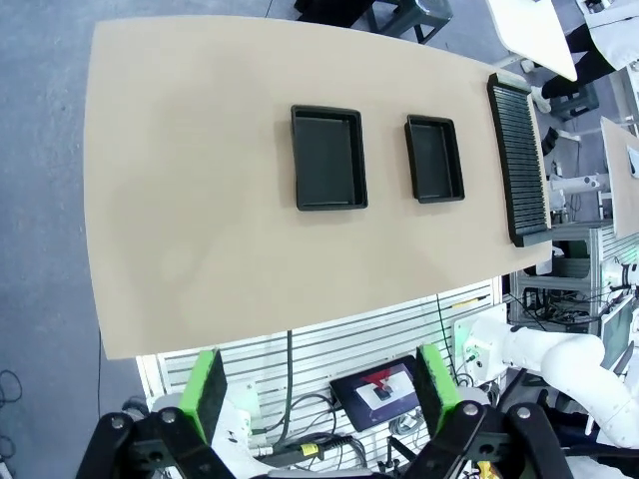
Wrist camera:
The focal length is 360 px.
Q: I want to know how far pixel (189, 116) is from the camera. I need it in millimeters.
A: 550 mm
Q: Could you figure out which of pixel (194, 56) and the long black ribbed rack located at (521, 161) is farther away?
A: The long black ribbed rack located at (521, 161)
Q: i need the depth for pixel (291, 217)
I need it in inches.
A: 24.8 in
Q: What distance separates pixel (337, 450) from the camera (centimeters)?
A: 82.2 cm
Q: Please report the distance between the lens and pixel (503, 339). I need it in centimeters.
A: 89.2 cm
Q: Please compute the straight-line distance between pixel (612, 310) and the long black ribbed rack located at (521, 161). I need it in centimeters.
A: 137.2 cm
